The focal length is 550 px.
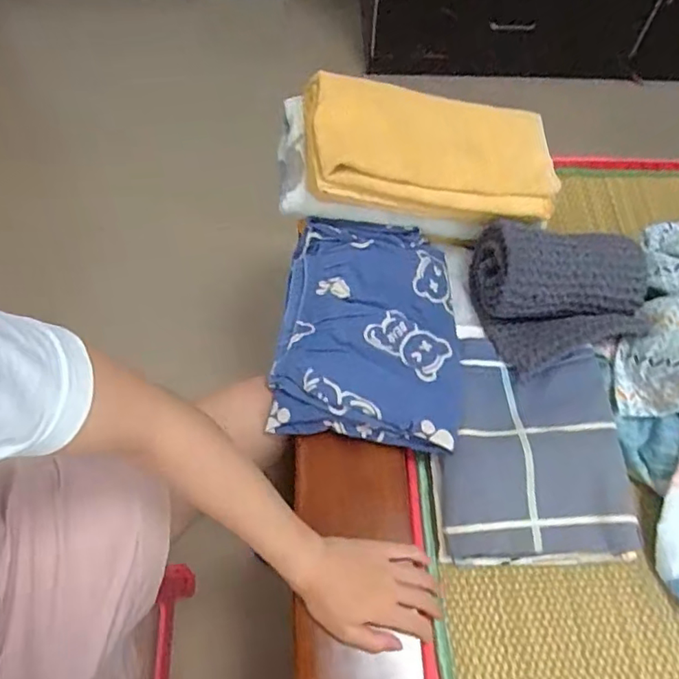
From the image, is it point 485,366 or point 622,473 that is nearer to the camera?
point 622,473

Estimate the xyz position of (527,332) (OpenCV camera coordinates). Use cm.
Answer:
(22.5, -0.9, 65.4)

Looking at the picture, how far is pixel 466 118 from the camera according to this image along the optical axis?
65.4 centimetres

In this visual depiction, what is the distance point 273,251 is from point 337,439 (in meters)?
0.515

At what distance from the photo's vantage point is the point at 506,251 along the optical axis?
0.634 metres

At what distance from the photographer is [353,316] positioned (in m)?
0.627

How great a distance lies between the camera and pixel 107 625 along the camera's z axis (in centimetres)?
46.2

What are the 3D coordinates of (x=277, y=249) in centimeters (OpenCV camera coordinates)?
(-11.5, -16.9, 102.0)

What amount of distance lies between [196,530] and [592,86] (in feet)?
5.842

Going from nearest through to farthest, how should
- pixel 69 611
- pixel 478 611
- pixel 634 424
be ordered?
pixel 69 611 < pixel 478 611 < pixel 634 424

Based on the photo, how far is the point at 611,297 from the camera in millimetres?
640

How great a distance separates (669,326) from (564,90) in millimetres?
1471

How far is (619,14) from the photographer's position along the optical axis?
5.135ft

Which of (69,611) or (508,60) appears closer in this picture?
(69,611)

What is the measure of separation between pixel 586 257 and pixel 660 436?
21.5 cm

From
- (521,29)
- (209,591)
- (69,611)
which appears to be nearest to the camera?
(69,611)

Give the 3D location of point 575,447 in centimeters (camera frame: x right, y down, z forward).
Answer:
(24.8, 11.4, 57.2)

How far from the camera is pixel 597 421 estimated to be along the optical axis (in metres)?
0.580

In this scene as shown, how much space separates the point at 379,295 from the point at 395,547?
0.279 m

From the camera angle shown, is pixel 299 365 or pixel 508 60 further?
pixel 508 60

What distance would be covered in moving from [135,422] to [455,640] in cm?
38.0

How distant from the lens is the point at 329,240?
2.177 feet

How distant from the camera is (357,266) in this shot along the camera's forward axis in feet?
2.167
